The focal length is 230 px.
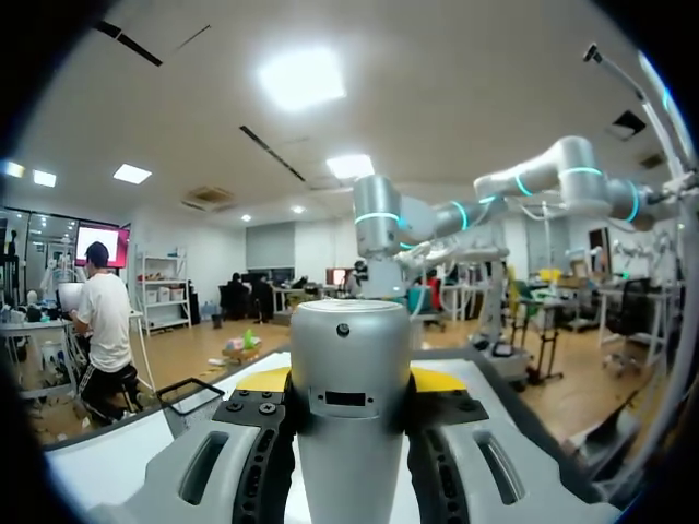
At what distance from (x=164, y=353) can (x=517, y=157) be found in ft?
18.584

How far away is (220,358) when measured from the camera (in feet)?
8.003

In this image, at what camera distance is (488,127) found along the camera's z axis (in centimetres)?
194.6

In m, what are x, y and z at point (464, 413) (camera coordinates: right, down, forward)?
(0.037, 0.048, 0.061)

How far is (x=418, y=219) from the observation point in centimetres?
53.2

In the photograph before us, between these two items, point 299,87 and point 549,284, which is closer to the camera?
point 299,87

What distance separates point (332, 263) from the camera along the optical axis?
5207 mm

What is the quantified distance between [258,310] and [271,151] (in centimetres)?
366.3

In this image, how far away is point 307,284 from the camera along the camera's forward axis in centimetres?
519.2

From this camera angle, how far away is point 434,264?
60.24 inches

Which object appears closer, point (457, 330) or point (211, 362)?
point (211, 362)

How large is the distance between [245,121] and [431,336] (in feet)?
12.445

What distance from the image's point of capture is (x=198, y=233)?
14.739ft

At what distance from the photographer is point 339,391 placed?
0.072 metres

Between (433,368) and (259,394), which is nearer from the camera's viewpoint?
(259,394)

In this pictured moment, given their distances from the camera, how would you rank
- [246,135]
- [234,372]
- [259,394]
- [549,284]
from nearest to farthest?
[259,394]
[234,372]
[246,135]
[549,284]

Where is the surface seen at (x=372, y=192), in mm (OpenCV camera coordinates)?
(39, -170, 487)

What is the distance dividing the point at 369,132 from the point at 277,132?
1.056 m

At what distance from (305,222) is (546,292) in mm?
5443

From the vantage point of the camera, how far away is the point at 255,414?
0.062 metres

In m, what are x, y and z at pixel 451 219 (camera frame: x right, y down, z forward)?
(0.272, -0.142, 0.604)

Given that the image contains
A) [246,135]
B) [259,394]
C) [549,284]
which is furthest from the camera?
[549,284]

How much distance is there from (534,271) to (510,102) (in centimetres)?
334.8
